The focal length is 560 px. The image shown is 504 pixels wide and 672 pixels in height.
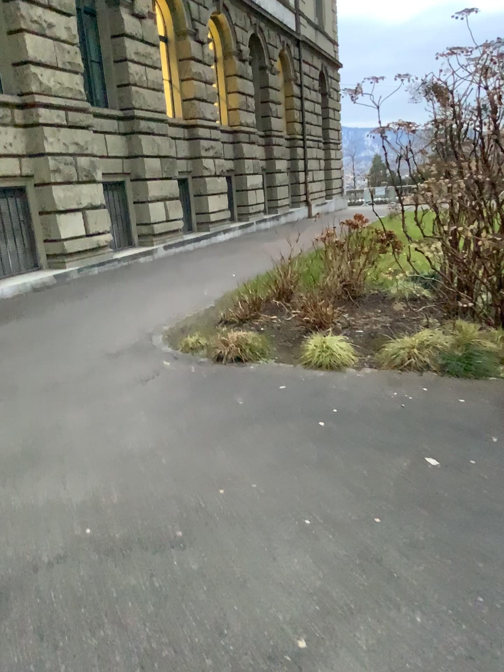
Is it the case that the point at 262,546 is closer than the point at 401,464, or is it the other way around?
the point at 262,546

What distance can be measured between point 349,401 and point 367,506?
131 centimetres

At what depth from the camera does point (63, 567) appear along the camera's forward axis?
7.85ft

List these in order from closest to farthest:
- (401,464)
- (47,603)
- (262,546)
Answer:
(47,603)
(262,546)
(401,464)

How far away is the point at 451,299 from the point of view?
182 inches

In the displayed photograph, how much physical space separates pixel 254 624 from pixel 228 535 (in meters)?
0.54

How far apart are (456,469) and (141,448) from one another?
5.96 ft

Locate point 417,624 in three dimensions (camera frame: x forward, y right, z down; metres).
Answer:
(1.98, 0.59, 1.05)

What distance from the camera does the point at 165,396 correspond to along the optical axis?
425cm

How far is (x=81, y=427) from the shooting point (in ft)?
12.5

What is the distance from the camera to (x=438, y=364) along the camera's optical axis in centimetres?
439

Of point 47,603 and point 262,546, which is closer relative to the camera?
point 47,603

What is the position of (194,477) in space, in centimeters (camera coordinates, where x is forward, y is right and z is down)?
(305, -31, 81)

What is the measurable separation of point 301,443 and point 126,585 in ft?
4.62

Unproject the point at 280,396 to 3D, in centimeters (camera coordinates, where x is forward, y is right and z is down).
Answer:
(411, 22, 50)

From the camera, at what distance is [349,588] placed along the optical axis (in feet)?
7.11

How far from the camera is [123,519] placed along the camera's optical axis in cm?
270

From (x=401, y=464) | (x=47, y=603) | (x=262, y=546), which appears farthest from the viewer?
(x=401, y=464)

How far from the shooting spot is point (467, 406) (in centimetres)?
371

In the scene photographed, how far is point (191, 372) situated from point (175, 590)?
2624mm

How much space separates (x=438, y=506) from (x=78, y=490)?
1.85 m

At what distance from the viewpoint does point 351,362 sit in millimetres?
4629
